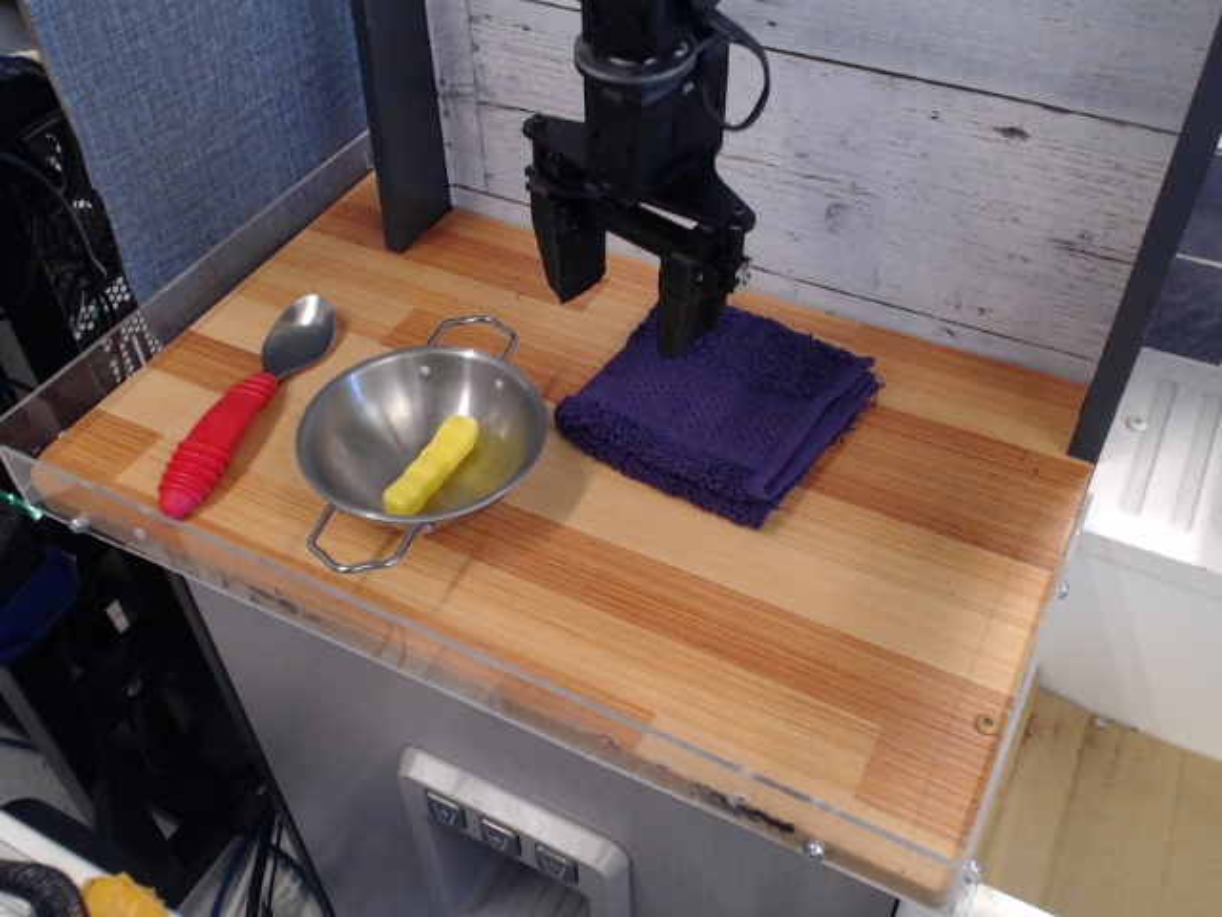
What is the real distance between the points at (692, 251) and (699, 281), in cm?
1.1
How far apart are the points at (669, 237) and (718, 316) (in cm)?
4.2
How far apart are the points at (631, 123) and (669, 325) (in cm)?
7.7
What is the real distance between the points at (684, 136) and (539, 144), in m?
0.06
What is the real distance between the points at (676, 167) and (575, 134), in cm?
4.5
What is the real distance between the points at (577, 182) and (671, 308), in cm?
6.3
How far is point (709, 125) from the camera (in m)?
0.41
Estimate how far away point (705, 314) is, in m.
0.44
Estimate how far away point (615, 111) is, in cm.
38.6
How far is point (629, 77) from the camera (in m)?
0.37
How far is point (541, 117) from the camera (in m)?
0.44
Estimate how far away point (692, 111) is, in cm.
39.8
